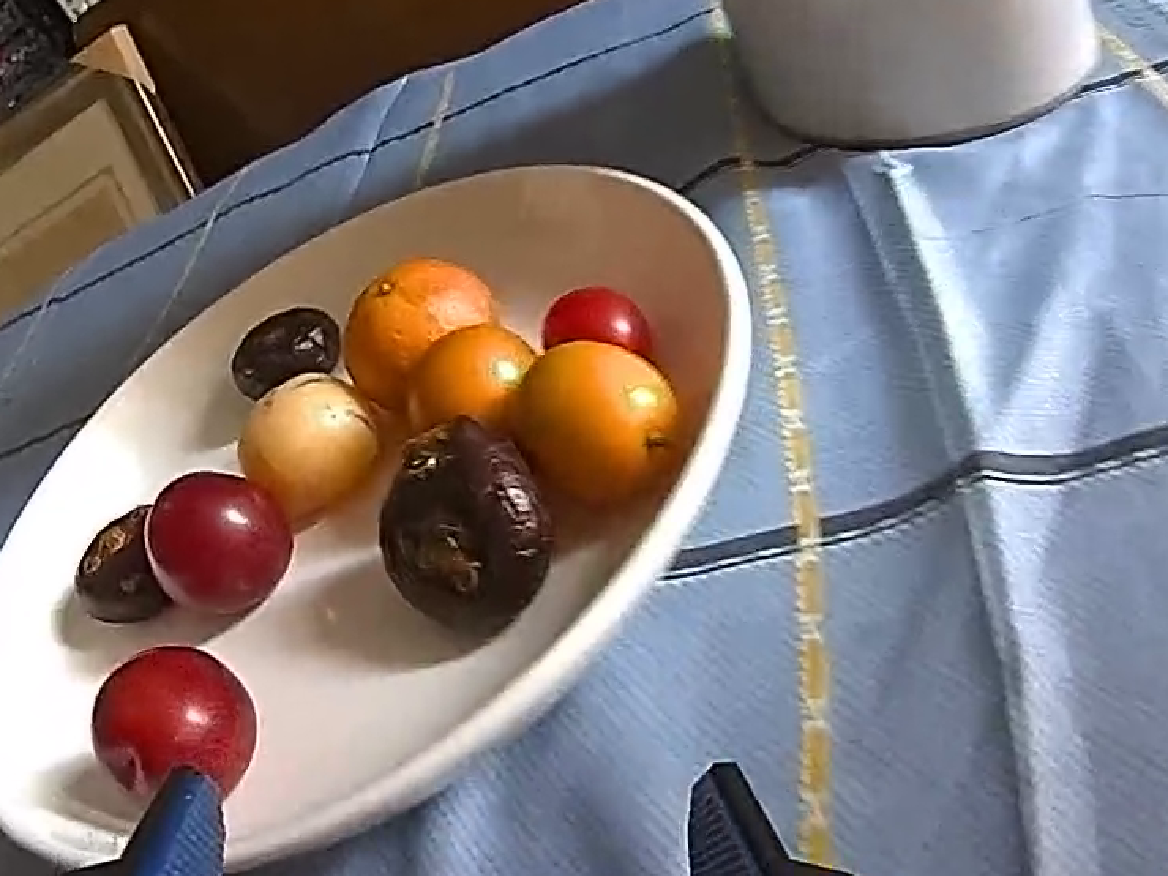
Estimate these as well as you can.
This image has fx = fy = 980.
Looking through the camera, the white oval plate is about 228 mm away.
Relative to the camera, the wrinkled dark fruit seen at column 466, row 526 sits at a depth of 210 mm.
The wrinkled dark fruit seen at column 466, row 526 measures 42 mm across.
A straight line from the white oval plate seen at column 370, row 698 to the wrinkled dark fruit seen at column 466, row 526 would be 49 mm long.
